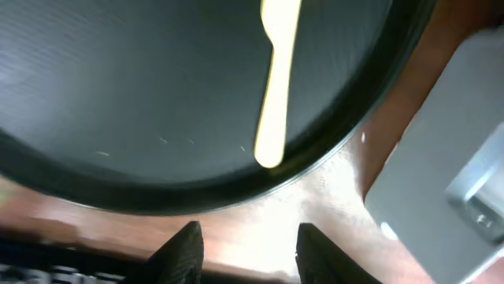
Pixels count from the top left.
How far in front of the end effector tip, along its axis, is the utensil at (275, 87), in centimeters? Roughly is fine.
12
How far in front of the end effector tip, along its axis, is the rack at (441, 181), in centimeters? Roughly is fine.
7
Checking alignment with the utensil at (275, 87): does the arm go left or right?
right
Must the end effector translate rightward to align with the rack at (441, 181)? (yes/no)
Yes
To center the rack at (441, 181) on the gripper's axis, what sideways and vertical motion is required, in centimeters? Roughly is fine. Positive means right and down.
(13, 2)
